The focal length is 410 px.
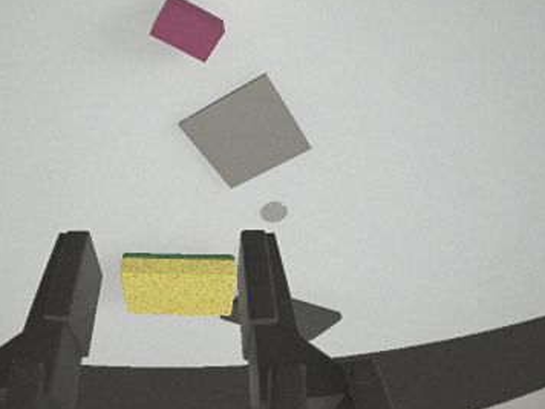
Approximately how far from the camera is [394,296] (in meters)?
0.51

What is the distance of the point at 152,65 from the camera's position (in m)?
0.27

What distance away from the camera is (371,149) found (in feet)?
1.12

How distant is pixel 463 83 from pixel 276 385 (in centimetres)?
31.3

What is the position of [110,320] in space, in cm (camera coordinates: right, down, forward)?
(-20.0, 15.0, 47.7)

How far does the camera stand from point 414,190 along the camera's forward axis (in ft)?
1.25

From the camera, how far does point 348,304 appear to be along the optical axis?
504 mm

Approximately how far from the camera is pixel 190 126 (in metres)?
0.30

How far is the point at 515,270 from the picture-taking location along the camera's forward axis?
52.1 cm

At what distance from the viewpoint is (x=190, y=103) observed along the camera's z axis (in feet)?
0.95

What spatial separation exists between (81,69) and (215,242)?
20.7 cm

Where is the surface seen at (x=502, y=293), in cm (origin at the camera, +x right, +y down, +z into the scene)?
(35.9, 13.7, 56.1)

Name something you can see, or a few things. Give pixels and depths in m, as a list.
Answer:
- tile (245, 132): 0.310 m
- coin (273, 212): 0.374 m
- block (187, 28): 0.227 m
- sponge (178, 284): 0.388 m
